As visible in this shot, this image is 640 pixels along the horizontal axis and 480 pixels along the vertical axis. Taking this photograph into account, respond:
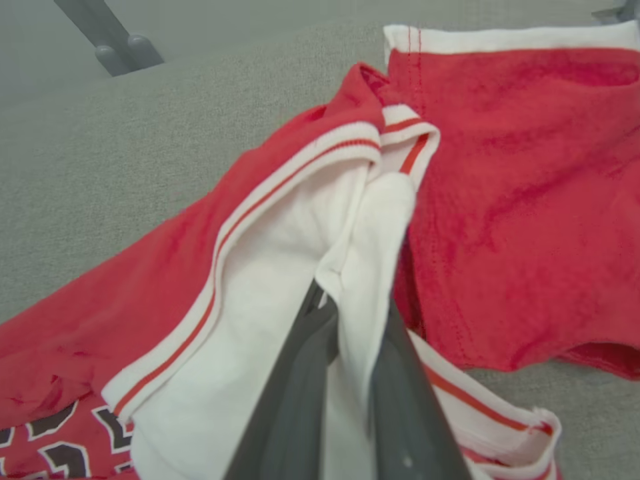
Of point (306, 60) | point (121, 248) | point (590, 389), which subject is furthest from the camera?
point (306, 60)

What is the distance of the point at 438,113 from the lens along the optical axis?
0.151 metres

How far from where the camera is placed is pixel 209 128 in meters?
0.258

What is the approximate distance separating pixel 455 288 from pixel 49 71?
32.72 inches

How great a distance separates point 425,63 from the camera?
5.93 inches

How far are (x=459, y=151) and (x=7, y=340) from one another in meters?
0.285

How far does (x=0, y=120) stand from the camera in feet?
1.095

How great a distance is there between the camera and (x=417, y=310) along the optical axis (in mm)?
138

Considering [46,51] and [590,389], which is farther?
[46,51]

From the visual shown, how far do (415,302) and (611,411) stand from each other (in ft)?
0.349

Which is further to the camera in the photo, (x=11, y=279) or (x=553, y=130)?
(x=11, y=279)

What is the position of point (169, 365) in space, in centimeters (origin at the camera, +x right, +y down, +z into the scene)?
(-6.5, 5.4, 14.4)

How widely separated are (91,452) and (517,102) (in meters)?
0.280

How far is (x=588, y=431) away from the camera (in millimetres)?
140

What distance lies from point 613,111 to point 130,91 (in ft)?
1.194

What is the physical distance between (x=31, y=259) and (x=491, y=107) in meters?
0.310

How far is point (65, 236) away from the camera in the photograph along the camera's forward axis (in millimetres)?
239

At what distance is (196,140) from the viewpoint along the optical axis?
254 mm

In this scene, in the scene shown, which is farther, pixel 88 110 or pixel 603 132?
pixel 88 110

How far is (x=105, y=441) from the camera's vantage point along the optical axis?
175mm

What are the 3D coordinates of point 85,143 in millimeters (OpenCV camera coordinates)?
(-199, -82, 282)

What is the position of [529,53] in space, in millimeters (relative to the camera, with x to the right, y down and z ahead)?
(97, -87, 146)

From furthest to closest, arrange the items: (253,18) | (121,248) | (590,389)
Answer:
1. (253,18)
2. (121,248)
3. (590,389)
